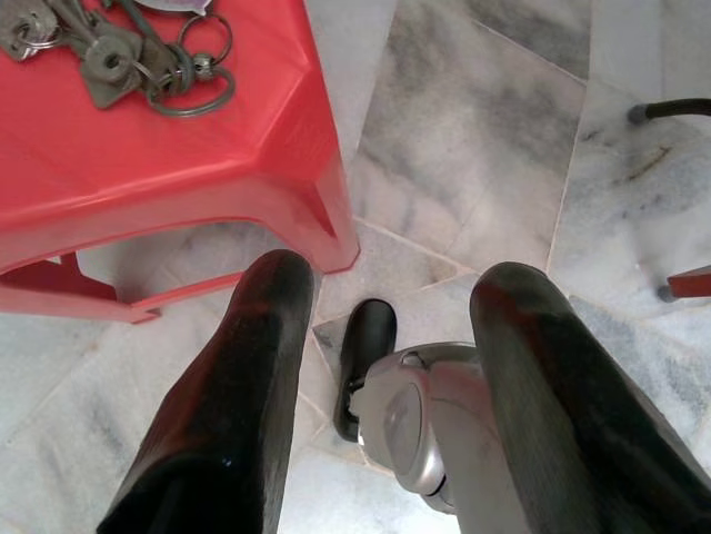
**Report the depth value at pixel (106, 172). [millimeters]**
About 186mm from the camera.

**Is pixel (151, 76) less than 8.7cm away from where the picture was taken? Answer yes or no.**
No

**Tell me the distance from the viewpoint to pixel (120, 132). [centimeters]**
Depth: 18.7cm.

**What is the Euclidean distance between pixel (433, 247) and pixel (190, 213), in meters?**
roughly 0.475m

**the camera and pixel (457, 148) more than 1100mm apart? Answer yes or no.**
No

